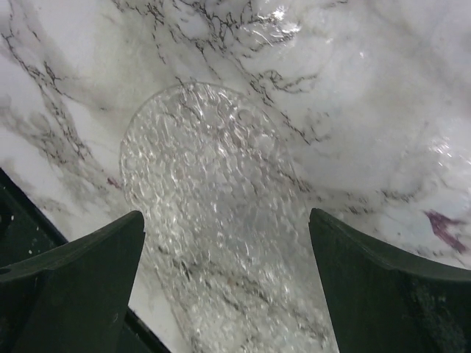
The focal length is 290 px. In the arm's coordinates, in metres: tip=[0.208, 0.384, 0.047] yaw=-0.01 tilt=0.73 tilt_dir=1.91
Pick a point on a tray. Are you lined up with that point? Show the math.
Tray: at (207, 176)
Spot straight below the gripper: (243, 201)
Error right in the image ≈ -0.023 m
Error up in the image ≈ 0.014 m
Image right, in the arm's axes = (cos(yaw), sin(yaw)) = (cos(-0.01), sin(-0.01)) = (1.000, -0.010)
Image up, in the arm's axes = (-sin(yaw), cos(yaw)) = (0.010, 1.000)
Move = error right · image right + error up · image up = -0.023 · (1.000, -0.010) + 0.014 · (0.010, 1.000) = (-0.023, 0.014) m
New position = tip + move = (0.208, 0.384) + (-0.023, 0.014) = (0.185, 0.398) m
Distance to move = √((-0.023)² + 0.014²) = 0.027 m
Lined up (within 0.02 m)? 0.027 ≥ 0.02, so no
